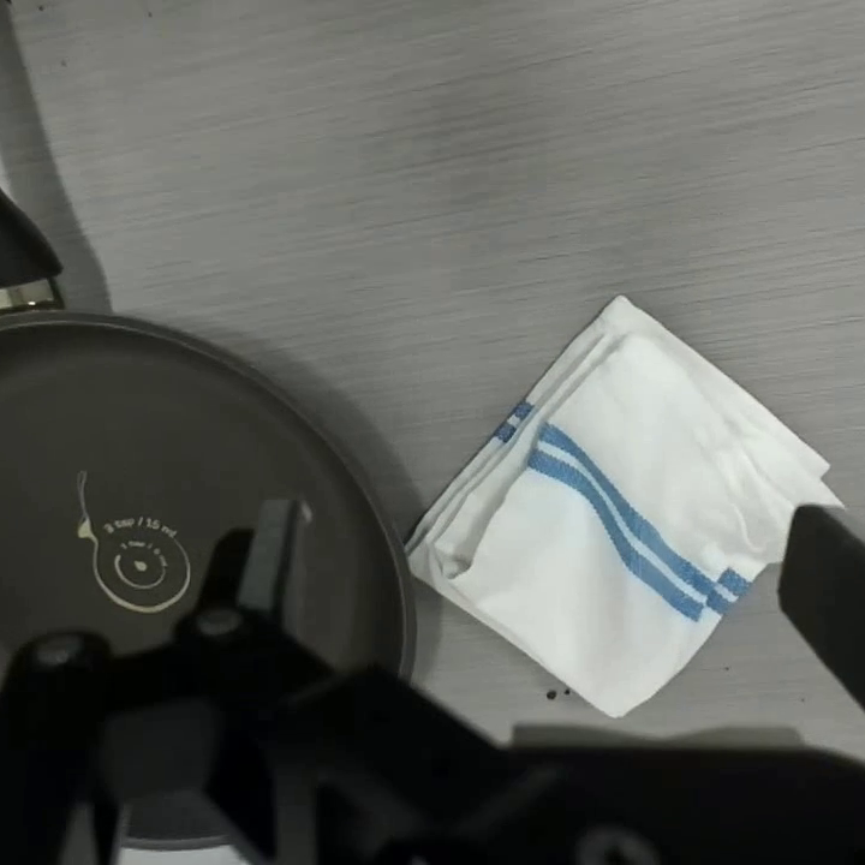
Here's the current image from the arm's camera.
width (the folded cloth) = 18 centimetres
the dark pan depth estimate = 48 centimetres
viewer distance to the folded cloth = 43 centimetres
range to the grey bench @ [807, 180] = 39 centimetres
